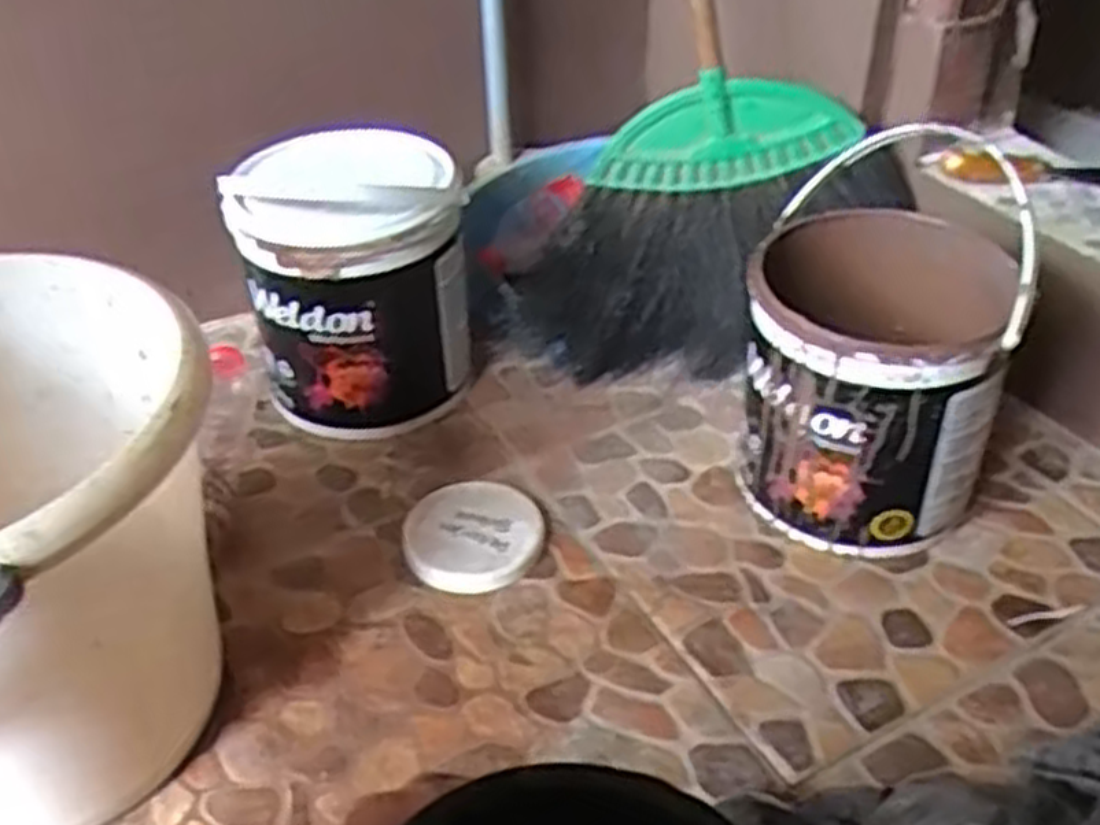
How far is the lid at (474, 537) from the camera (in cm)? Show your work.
Edge pixels: (401, 537), (545, 537)
True span ~ 10.6 cm
Apparent span = 545 - 401 = 144 px
Focal length ~ 1080 px
Depth = focal length * true span / apparent span = 1080 * 10.6 / 144 = 79.5 cm
